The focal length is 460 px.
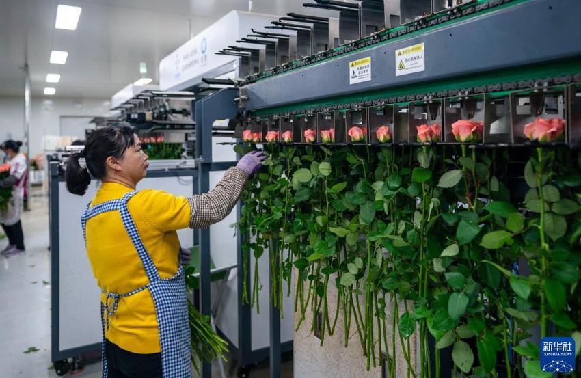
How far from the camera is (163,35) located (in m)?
7.16

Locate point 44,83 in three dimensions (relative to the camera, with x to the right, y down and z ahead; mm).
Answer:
(-6583, -2830, 12219)

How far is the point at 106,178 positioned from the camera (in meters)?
1.66

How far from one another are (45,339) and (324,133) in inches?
123

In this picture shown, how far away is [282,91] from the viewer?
171 cm

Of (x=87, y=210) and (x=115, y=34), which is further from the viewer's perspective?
(x=115, y=34)

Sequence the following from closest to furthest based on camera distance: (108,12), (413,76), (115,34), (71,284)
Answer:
(413,76) < (71,284) < (108,12) < (115,34)

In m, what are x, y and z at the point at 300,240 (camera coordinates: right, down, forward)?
(0.04, 0.20, 1.75)

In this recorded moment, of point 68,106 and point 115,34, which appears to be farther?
point 68,106

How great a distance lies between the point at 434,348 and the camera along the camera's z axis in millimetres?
1523

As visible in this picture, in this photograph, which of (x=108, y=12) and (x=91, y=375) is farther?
(x=108, y=12)

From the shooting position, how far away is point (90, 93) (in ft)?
48.0

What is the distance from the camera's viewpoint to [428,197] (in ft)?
3.90

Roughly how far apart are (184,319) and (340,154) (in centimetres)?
84

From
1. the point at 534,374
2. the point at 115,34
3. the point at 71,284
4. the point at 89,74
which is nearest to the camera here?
the point at 534,374

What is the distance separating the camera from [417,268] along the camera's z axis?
1.26 m

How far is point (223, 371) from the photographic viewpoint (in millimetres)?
2703

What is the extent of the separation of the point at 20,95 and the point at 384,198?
53.8 feet

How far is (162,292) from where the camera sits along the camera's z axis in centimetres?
161

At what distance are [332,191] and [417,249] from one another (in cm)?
36

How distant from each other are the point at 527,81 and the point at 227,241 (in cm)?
244

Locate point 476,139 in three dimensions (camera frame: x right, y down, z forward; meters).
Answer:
(0.41, -0.11, 1.02)

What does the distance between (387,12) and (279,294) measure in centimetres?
117
